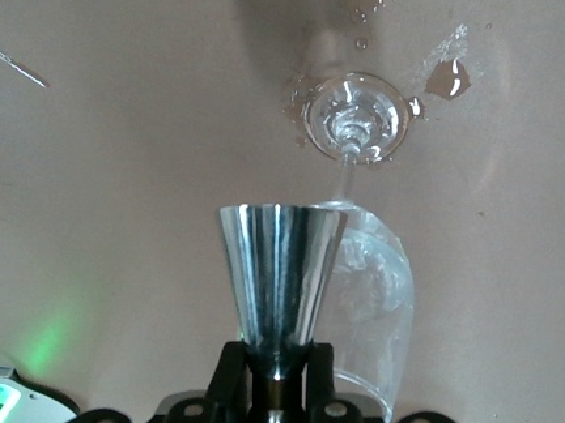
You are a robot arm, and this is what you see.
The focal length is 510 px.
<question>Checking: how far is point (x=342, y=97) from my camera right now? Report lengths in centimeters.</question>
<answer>32.0 centimeters, roughly.</answer>
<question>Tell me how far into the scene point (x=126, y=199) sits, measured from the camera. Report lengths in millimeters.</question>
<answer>432 millimeters or so.</answer>
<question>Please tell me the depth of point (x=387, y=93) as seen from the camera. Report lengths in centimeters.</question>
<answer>Maybe 31.2 centimeters.</answer>
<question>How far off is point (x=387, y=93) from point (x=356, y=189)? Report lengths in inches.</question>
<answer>It comes to 3.3 inches.</answer>
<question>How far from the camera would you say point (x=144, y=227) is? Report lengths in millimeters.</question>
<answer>It's roughly 454 millimeters from the lens.</answer>
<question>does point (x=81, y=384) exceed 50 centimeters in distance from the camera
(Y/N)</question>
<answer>Y</answer>
